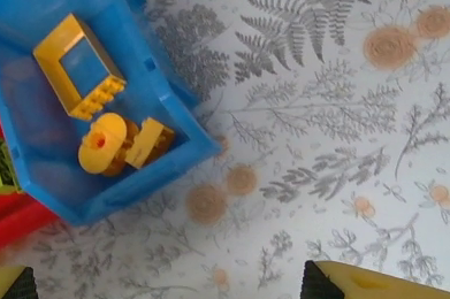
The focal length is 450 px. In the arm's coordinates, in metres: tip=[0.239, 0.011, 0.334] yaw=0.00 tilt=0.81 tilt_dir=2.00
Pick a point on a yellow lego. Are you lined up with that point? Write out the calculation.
Yellow lego: pixel (71, 31)
Going straight down, the gripper lands at: (320, 249)
Offset right in the picture ≈ -0.237 m
Offset up in the picture ≈ 0.238 m
Picture right, in the arm's axes = (cos(yaw), sin(yaw)) = (cos(0.00), sin(0.00)) = (1.000, 0.000)
Picture up, in the arm's axes = (-sin(yaw), cos(yaw)) = (0.000, 1.000)
Move = offset right × picture right + offset up × picture up = -0.237 × (1.000, 0.000) + 0.238 × (0.000, 1.000) = (-0.237, 0.238) m
Goal = tip + move = (0.239, 0.011) + (-0.237, 0.238) = (0.002, 0.249) m
Length of the move = √((-0.237)² + 0.238²) = 0.336 m
Lined up (within 0.02 m)? 0.336 ≥ 0.02, so no
